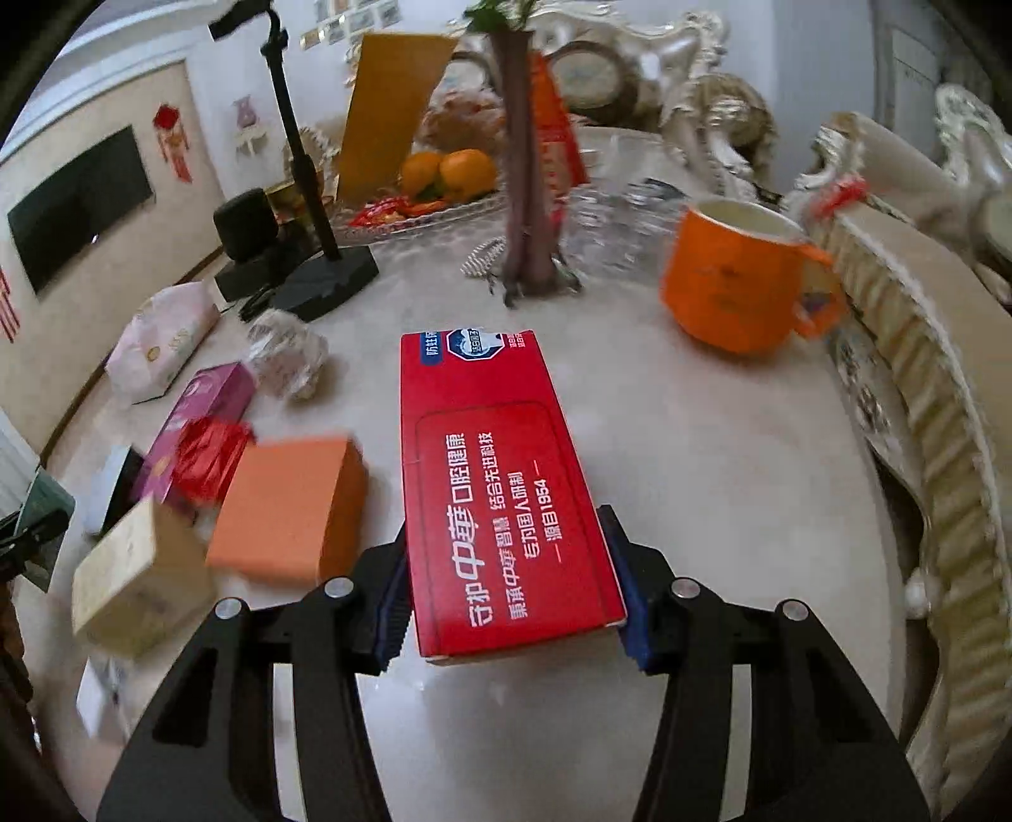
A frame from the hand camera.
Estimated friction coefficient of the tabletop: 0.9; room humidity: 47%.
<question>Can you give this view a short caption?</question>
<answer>Gripper around a red box on a cluttered table</answer>
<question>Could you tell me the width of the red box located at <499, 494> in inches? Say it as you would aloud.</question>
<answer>Two inches.</answer>
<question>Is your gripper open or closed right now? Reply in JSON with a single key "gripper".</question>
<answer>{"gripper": "open"}</answer>
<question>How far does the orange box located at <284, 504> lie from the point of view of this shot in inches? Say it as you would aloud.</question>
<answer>Six inches.</answer>
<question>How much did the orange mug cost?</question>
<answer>I can't tell the mug's price from a photo.</answer>
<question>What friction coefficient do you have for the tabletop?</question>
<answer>0.9</answer>
